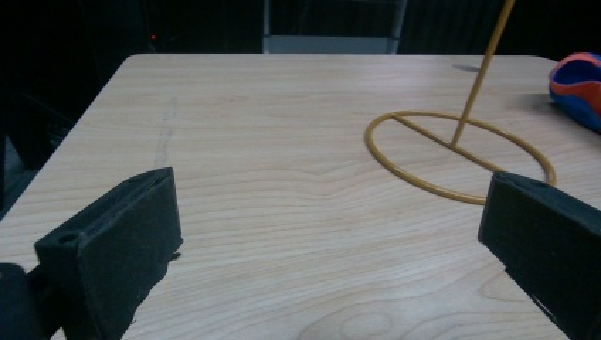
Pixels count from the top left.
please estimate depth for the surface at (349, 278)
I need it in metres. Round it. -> Around 0.16 metres
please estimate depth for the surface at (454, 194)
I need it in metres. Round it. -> Around 0.22 metres
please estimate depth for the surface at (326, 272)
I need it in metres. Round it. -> Around 0.16 metres
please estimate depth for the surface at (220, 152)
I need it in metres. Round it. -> Around 0.26 metres
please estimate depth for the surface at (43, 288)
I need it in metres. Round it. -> Around 0.05 metres
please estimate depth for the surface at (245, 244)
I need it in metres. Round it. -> Around 0.18 metres
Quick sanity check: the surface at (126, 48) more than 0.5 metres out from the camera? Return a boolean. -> True
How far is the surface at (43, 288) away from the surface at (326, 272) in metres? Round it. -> Around 0.13 metres
